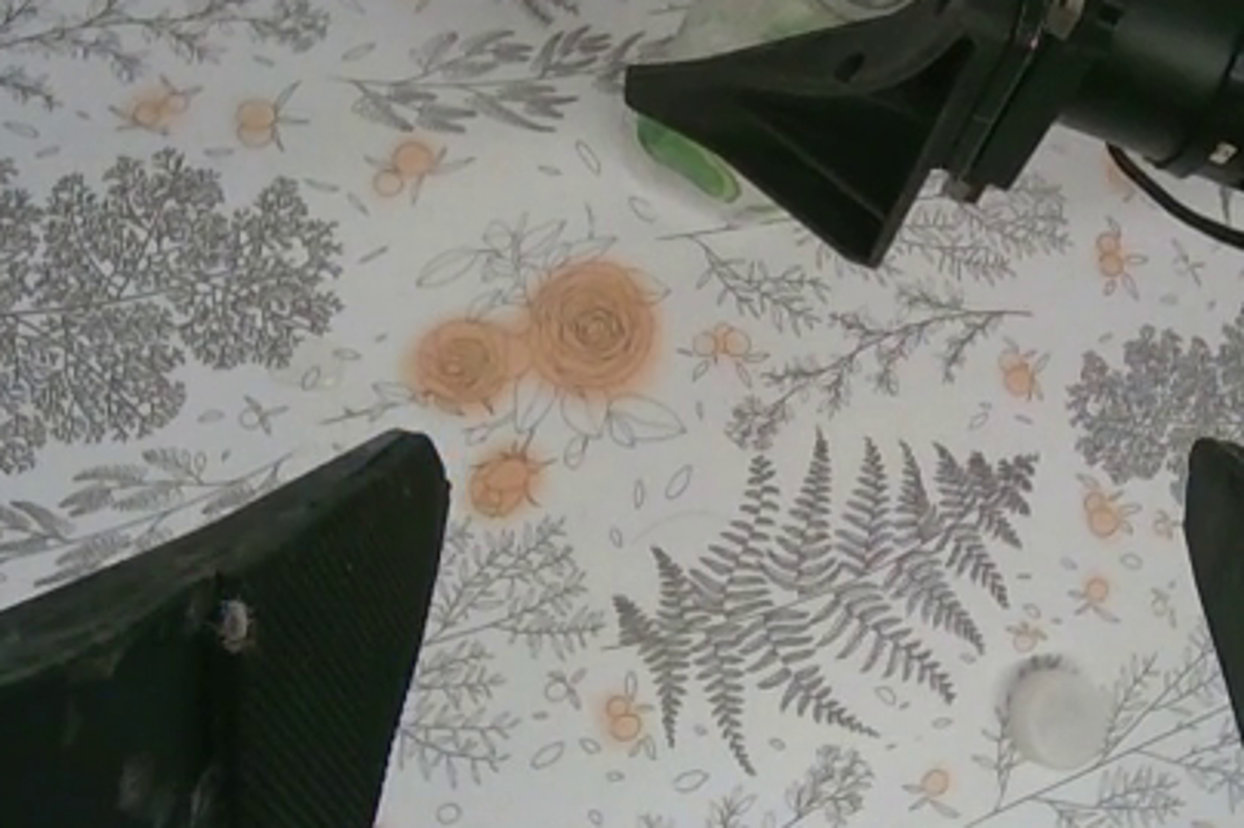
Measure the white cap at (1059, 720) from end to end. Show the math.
True span ≈ 3.4 cm
Edge pixels: (1059, 663), (1059, 767)
Span in the image = 767 − 663 = 104 px
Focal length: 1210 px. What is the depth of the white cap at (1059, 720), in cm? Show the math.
Distance from the camera = focal length × true span ÷ span in the image = 1210 × 3.4 ÷ 104 = 39.6 cm
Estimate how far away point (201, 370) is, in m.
0.354
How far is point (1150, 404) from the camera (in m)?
0.452
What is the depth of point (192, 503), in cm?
34.7
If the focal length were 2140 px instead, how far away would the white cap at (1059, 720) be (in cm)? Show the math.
Distance from the camera = focal length × true span ÷ span in the image = 2140 × 3.4 ÷ 104 = 70.0 cm
